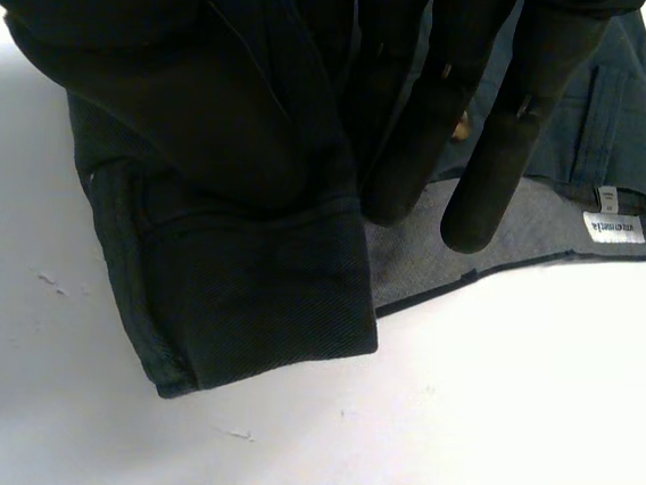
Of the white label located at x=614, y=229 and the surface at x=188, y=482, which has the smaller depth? surface at x=188, y=482
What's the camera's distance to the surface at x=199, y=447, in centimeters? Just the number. 11.8
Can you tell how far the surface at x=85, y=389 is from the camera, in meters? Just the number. 0.107
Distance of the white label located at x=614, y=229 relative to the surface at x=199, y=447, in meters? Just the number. 0.253
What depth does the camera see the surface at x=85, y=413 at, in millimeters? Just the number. 106
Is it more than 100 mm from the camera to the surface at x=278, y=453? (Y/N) Y
